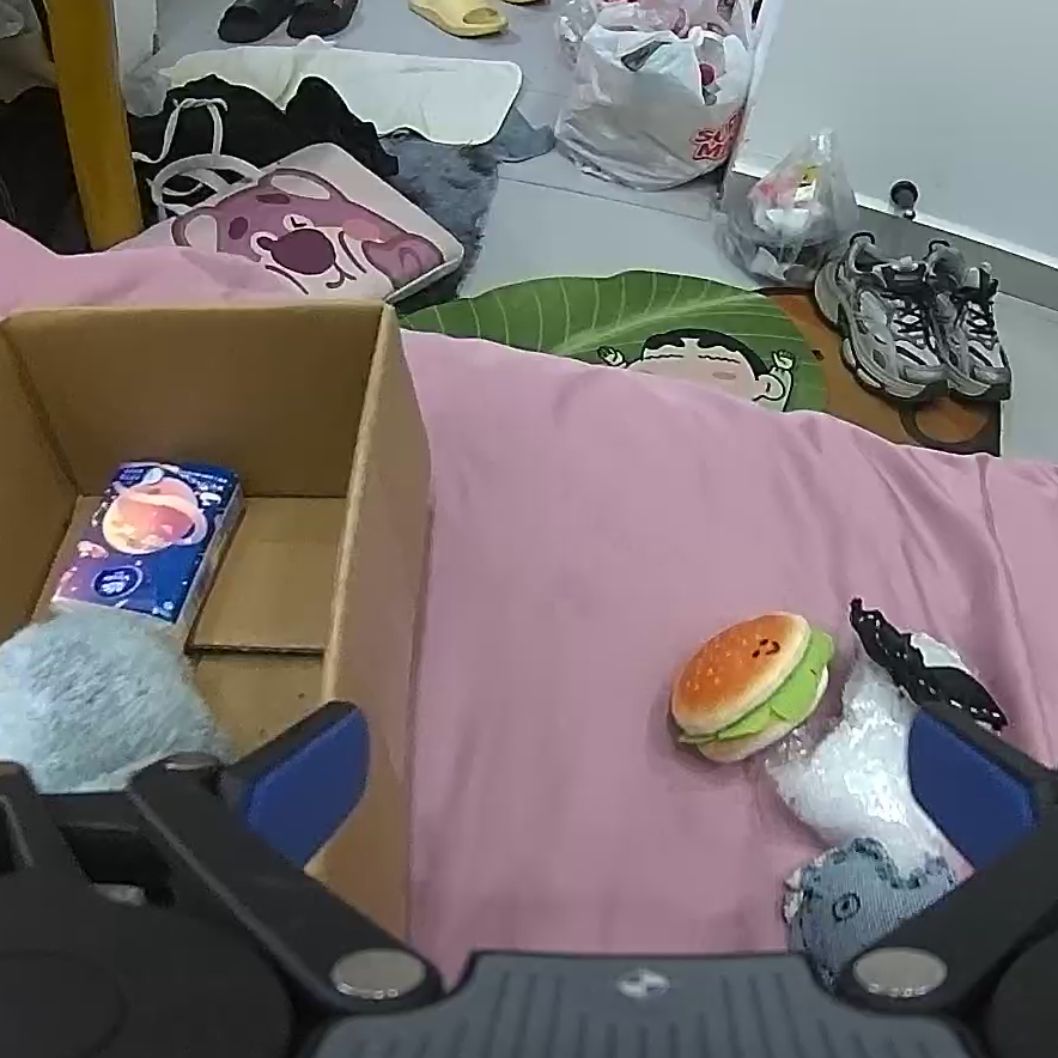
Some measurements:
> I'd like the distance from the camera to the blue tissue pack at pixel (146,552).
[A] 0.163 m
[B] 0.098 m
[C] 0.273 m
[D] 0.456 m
C
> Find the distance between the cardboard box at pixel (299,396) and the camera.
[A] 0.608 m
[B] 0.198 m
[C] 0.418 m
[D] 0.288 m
D
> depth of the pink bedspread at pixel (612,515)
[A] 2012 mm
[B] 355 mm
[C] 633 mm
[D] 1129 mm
B
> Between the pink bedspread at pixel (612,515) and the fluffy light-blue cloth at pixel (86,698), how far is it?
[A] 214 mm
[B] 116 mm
A
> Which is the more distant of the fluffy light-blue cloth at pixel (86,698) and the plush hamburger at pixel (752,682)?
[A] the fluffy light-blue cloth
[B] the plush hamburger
B
